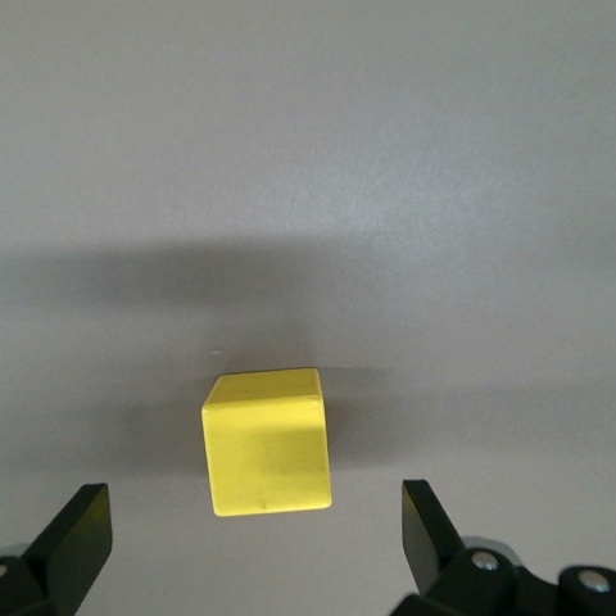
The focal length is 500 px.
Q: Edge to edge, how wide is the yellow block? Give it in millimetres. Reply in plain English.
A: About 50 millimeters across.
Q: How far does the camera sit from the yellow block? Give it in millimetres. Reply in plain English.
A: The depth is 206 millimeters.
